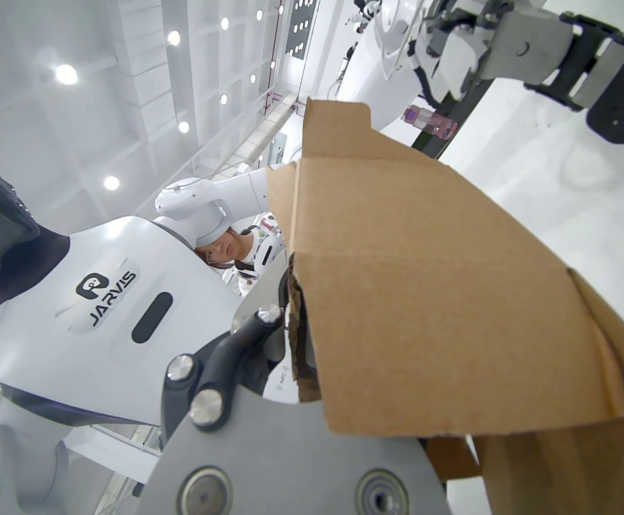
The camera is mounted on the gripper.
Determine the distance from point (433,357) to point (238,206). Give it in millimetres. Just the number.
501
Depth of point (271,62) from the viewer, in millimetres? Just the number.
5904
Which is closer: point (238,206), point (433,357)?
point (433,357)
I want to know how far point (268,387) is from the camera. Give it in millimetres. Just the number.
367
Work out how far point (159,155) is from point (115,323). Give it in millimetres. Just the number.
5357
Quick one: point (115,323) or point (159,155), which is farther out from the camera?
point (159,155)
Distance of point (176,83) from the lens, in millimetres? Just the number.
4191
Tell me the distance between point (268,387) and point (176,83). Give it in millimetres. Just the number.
5523
